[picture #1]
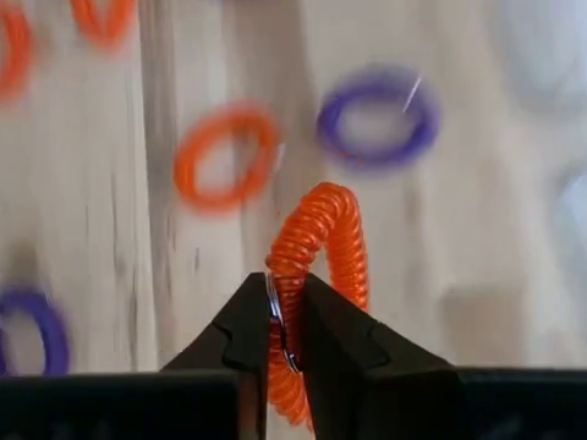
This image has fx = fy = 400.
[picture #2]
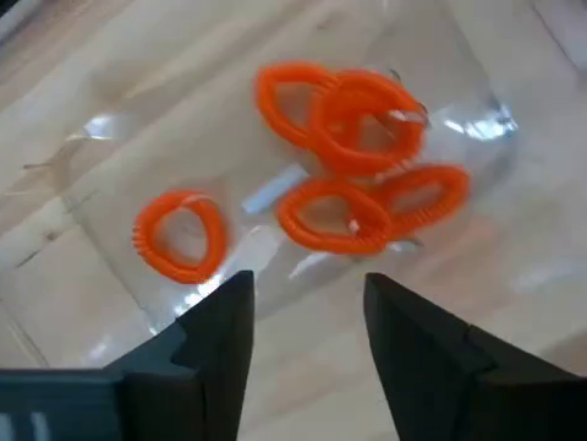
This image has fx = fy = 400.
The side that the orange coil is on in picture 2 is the left.
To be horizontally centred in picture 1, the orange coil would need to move right.
